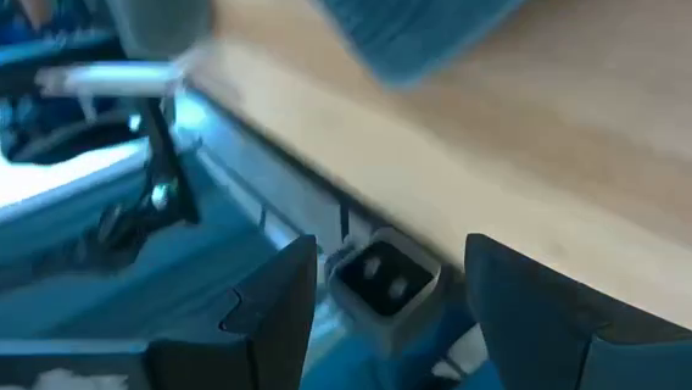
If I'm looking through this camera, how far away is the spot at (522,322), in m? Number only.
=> 0.078
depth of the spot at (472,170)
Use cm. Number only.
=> 16.6
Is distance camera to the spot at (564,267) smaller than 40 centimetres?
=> yes
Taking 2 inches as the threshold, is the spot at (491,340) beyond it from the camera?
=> yes
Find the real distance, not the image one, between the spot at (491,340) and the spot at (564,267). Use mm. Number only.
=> 78
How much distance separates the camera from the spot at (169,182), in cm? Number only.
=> 57.7
